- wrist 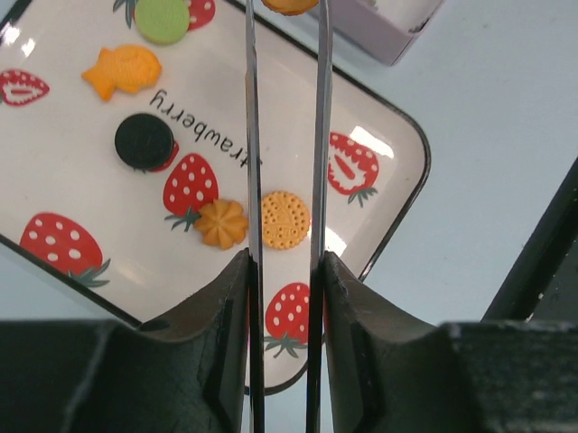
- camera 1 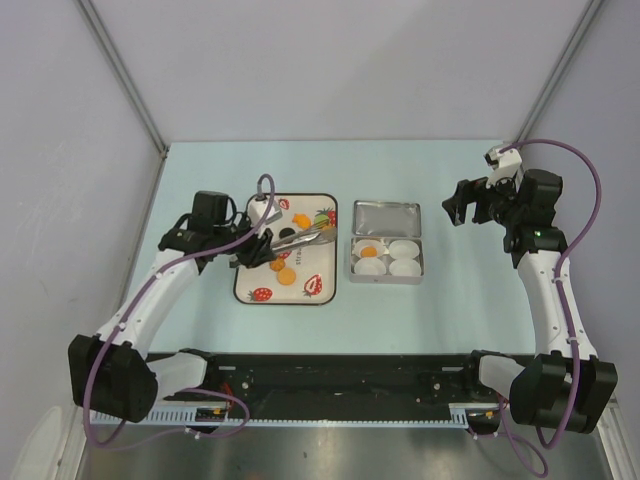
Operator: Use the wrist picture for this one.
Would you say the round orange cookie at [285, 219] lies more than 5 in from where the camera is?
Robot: Yep
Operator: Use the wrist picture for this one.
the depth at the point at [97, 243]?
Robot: 11.4 in
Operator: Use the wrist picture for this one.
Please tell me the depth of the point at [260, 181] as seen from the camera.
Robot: 11.7 in
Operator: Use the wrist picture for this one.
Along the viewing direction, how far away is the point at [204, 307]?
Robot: 3.5 in
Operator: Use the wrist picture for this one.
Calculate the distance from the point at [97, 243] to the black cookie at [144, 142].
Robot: 3.6 in
